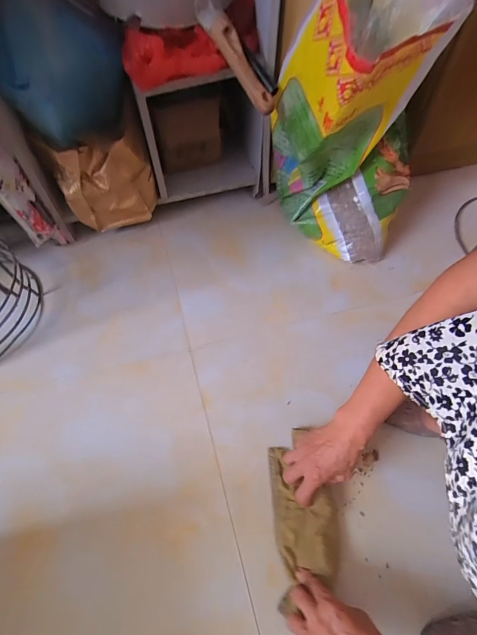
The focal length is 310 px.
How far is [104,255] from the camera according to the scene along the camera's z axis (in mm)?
774

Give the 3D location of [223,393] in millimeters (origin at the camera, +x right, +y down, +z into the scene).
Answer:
(-30, 149, 586)

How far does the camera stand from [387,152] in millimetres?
671

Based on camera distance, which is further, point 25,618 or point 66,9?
point 66,9

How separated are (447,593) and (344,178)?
0.734 metres

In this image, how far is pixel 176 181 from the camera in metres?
0.871

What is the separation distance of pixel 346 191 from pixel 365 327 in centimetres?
30.3

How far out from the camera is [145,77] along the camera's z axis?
1.965 feet

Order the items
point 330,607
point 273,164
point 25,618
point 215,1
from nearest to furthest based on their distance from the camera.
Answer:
point 330,607, point 25,618, point 215,1, point 273,164

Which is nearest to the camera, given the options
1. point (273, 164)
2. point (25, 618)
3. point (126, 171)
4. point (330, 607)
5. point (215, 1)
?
point (330, 607)

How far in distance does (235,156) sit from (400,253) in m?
0.465

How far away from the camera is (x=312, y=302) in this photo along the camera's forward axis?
2.312 feet

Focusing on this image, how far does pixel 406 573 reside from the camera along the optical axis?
41.8cm

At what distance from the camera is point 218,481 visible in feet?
1.644

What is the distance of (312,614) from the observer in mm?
344

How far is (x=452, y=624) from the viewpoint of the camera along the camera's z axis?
374 mm

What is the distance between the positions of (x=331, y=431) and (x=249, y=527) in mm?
199

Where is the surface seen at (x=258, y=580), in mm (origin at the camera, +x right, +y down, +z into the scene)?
(28, 380, 413)

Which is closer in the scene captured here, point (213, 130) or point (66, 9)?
point (66, 9)

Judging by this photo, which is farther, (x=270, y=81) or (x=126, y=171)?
(x=126, y=171)

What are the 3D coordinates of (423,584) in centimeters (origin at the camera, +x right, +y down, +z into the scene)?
(25.6, 37.3, 41.0)

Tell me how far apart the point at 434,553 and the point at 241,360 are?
1.370 feet

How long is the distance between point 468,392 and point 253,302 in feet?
1.582
